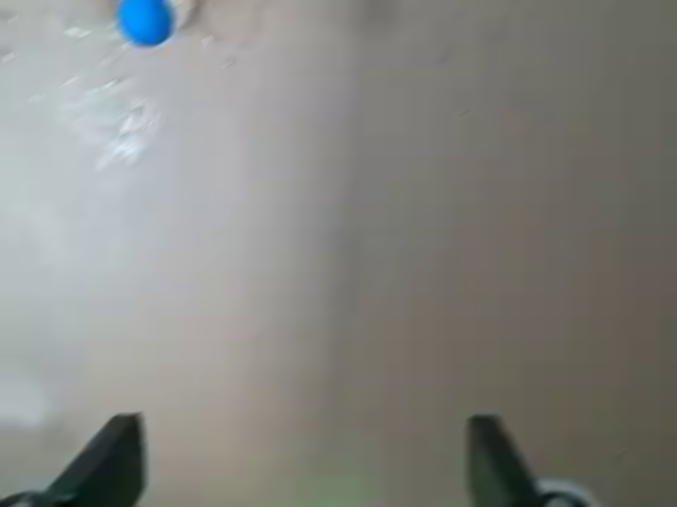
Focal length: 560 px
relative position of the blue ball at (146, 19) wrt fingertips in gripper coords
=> 12 cm to the left, then 16 cm up, then 21 cm forward
